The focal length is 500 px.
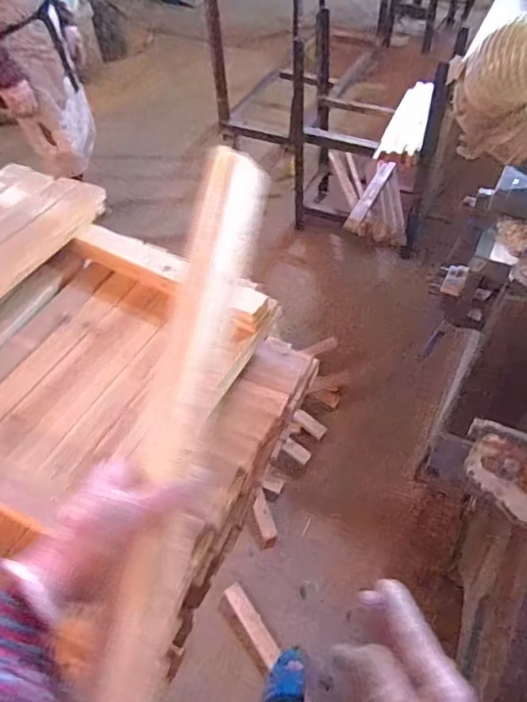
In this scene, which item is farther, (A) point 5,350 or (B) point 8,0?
(B) point 8,0

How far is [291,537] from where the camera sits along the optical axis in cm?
141.7

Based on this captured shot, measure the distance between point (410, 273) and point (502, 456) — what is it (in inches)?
62.85

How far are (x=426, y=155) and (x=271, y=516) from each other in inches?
55.85

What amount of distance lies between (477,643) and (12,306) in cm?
89.8

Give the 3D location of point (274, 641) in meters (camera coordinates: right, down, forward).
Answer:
(0.028, 0.730, 1.233)

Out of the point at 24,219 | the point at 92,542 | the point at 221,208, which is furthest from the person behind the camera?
the point at 24,219

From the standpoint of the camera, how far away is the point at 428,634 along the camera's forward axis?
1.185ft

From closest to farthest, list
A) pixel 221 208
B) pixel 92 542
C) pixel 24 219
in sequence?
1. pixel 92 542
2. pixel 221 208
3. pixel 24 219

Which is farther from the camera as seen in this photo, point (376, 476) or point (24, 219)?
point (376, 476)

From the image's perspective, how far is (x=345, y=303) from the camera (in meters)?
2.158

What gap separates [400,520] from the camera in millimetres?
1428

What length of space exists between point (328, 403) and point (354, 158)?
4.245 feet

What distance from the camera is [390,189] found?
2.220 metres

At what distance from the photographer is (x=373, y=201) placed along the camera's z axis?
2.221 m

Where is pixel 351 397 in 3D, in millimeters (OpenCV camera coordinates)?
(317, 166, 1780)

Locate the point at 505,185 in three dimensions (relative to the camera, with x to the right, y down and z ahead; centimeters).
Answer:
(51.9, -35.4, 107.1)

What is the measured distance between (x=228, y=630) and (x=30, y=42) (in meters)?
1.965

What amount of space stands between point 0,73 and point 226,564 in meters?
1.749

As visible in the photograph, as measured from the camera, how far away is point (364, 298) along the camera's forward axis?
84.79 inches

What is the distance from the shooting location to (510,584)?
2.418ft

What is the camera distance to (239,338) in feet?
2.261
